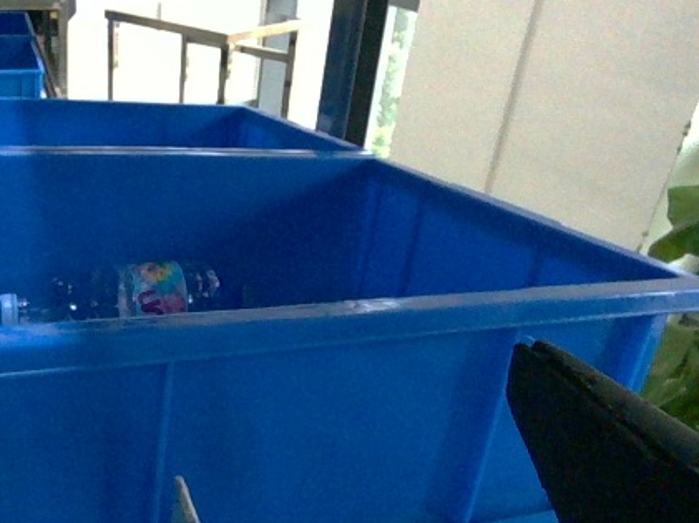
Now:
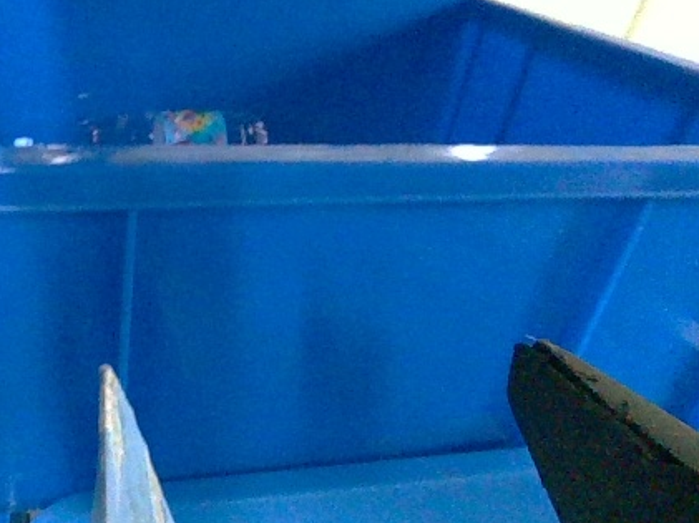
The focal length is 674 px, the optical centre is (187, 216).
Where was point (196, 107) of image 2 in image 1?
[156, 259]
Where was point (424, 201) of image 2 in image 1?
[369, 343]
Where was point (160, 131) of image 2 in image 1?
[128, 283]
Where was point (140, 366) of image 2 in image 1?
[168, 485]
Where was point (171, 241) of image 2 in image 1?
[196, 384]
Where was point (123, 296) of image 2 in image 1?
[160, 429]
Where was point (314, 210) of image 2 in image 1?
[295, 354]
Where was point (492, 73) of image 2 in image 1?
[393, 222]
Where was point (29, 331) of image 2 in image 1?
[88, 462]
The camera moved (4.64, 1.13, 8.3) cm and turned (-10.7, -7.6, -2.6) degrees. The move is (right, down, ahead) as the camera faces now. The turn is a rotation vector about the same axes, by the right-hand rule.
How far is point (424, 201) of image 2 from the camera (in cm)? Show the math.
Match in image 1: (369, 343)
Lens distortion: small
With the camera's turn undone = (369, 343) rotated by (10.7, 7.6, 2.6) degrees = (461, 229)
Parallax in x = 461 - 424 = 37 px
Pixels from centre = 461 - 187 = 274 px
Depth = (focal length * move right - pixels from centre * move ahead) / parallax = (674 * 4.64 - 274 * 8.3) / 37 = (3127.36 - 2274.2) / 37 = 853.16 / 37 = 23.1 cm
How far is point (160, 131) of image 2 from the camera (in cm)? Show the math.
Match in image 1: (128, 283)
Lens distortion: small
With the camera's turn undone = (128, 283) rotated by (10.7, 7.6, 2.6) degrees = (218, 156)
Parallax in x = 218 - 160 = 58 px
Pixels from centre = 218 - 187 = 31 px
Depth = (focal length * move right - pixels from centre * move ahead) / parallax = (674 * 4.64 - 31 * 8.3) / 58 = (3127.36 - 257.3) / 58 = 2870.06 / 58 = 49.5 cm
